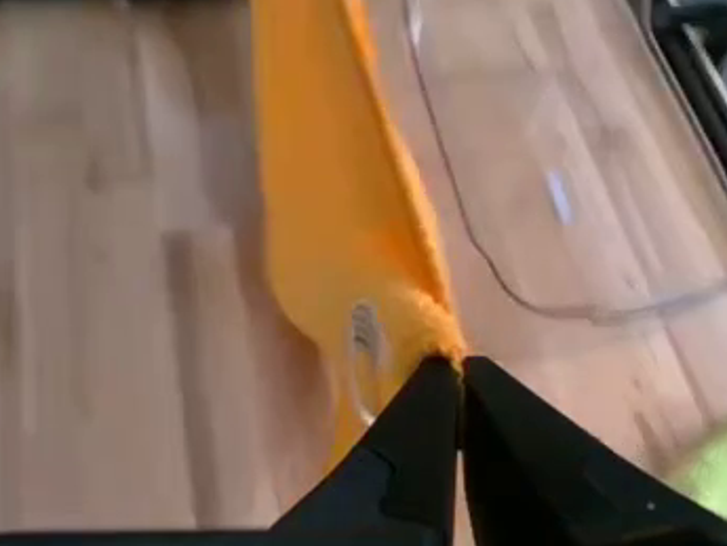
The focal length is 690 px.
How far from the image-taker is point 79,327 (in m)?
0.415

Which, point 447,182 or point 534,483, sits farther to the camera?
point 447,182

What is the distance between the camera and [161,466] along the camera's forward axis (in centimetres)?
38.3

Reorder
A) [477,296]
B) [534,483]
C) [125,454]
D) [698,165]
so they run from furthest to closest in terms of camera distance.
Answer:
[698,165] → [477,296] → [125,454] → [534,483]

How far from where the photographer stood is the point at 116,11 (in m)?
0.526

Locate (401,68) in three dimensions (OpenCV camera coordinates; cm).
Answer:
(3.0, -15.7, 52.2)

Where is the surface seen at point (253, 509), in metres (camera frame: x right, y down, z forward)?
(-0.059, 0.129, 0.377)

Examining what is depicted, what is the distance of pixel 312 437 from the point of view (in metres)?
0.396

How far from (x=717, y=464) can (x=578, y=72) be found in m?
0.311

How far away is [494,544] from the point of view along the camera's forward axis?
8.1cm

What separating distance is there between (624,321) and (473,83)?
21.3 centimetres

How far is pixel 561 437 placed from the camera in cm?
7.5

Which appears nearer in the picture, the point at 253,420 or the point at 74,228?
the point at 253,420

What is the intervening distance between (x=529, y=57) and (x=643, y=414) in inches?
11.35

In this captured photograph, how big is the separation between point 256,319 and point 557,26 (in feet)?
1.139

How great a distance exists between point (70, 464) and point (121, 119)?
23.6cm

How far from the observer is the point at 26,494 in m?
0.372

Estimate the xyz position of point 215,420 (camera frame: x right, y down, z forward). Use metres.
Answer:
(-0.084, 0.085, 0.397)

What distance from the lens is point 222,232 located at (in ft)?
1.477

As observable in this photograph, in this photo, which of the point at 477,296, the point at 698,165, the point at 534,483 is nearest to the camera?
the point at 534,483

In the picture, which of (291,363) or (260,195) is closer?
(291,363)

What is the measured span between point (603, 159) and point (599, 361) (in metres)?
0.159

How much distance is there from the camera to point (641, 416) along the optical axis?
1.355 feet
